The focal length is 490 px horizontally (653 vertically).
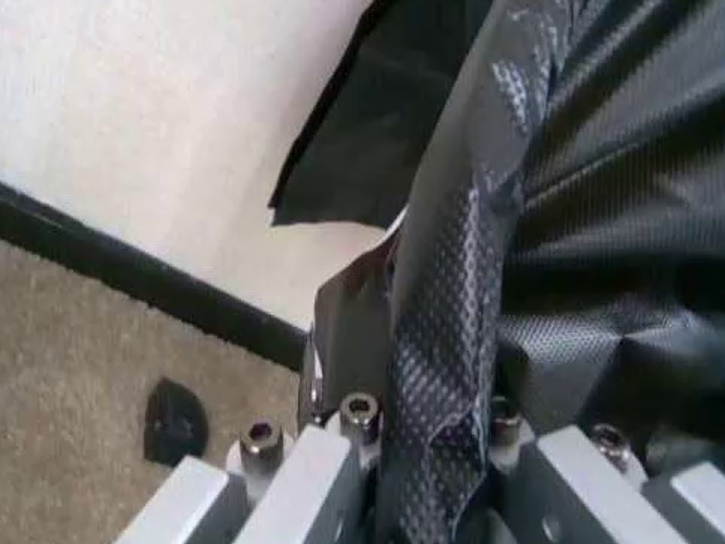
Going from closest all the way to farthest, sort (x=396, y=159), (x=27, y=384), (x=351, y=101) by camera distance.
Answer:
(x=351, y=101) → (x=396, y=159) → (x=27, y=384)

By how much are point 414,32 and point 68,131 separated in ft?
0.845

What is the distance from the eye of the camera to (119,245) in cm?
42.1

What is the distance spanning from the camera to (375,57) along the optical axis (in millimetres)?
253

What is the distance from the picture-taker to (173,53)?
31.3cm

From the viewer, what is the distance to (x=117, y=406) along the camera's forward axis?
416 millimetres

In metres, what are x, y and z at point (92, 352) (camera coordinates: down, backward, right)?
(0.053, -0.419, -0.237)

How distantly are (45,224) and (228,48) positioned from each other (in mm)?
210

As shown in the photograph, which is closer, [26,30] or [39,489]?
[26,30]

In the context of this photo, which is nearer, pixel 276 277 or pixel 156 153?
pixel 156 153

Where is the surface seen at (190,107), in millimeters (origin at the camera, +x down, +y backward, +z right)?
(-86, -340, -120)

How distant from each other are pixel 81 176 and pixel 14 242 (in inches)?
3.70

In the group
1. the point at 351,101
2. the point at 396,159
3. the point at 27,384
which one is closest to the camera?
the point at 351,101

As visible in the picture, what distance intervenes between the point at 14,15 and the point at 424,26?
9.63 inches

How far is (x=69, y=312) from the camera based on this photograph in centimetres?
42.1

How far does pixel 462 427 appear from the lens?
0.083 metres

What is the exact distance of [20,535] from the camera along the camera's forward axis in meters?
0.339

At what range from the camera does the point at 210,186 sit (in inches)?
15.22

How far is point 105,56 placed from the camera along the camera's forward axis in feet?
1.022

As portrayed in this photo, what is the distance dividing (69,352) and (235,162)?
19.5 centimetres

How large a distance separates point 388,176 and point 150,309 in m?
0.274

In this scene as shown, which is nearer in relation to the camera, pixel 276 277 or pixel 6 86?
pixel 6 86

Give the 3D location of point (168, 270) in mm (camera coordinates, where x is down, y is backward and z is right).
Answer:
(-1, -443, -178)
